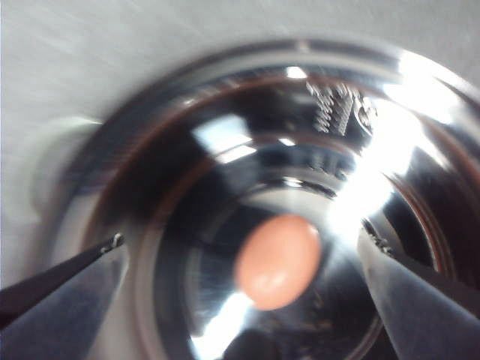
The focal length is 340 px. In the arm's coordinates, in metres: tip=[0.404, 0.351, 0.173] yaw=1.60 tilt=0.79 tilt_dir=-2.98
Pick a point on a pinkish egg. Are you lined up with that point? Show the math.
Pinkish egg: pixel (277, 261)
Where the gripper would land, going straight down: (258, 268)
Offset right in the picture: about 0.011 m
Offset up in the picture: about 0.004 m
Picture right, in the arm's axes = (cos(yaw), sin(yaw)) = (cos(1.60), sin(1.60)) = (-0.029, 1.000)
Picture up, in the arm's axes = (-sin(yaw), cos(yaw)) = (-1.000, -0.029)
Move = offset right * picture right + offset up * picture up = 0.011 * (-0.029, 1.000) + 0.004 * (-1.000, -0.029) = (-0.004, 0.011) m
Goal = tip + move = (0.404, 0.351) + (-0.004, 0.011) = (0.400, 0.362) m
Length of the move = sqrt((-0.004)^2 + 0.011^2) = 0.012 m
Lined up (within 0.02 m)? 0.012 < 0.02, so yes
